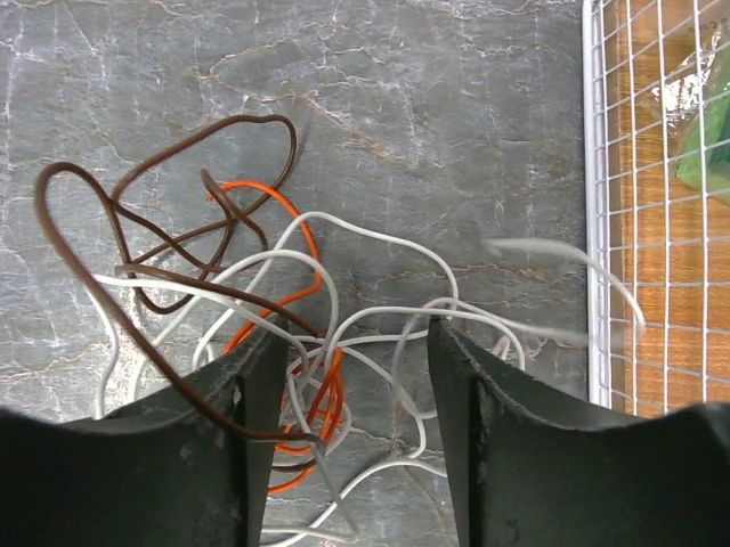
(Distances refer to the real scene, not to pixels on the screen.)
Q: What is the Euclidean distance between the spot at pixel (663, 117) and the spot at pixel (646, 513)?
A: approximately 13.8 cm
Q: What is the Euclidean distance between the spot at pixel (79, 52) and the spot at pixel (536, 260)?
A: approximately 17.7 cm
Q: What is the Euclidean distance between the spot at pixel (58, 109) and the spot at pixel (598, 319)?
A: approximately 20.4 cm
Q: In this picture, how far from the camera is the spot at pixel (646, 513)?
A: approximately 4.4 cm
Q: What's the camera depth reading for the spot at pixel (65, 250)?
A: approximately 14.7 cm
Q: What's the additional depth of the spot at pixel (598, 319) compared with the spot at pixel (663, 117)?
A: approximately 2.7 cm
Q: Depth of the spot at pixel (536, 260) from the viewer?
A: approximately 16.9 cm
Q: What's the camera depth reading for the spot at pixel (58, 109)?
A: approximately 14.7 cm
